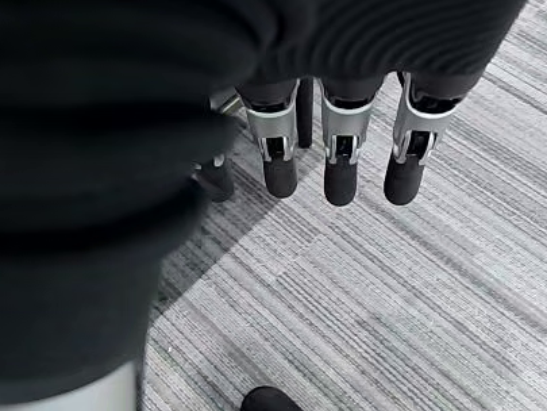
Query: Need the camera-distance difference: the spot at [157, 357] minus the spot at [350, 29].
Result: The spot at [157, 357] is 49.4 centimeters farther back.
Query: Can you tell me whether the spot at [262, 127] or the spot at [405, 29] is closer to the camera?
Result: The nearer one is the spot at [405, 29].
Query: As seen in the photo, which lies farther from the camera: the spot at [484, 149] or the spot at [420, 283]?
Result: I think the spot at [484, 149].
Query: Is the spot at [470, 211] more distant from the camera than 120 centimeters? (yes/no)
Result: no
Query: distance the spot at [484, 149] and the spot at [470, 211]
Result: 11.8 centimeters
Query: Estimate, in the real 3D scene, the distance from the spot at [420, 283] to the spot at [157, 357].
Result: I'd say 37.5 centimeters.
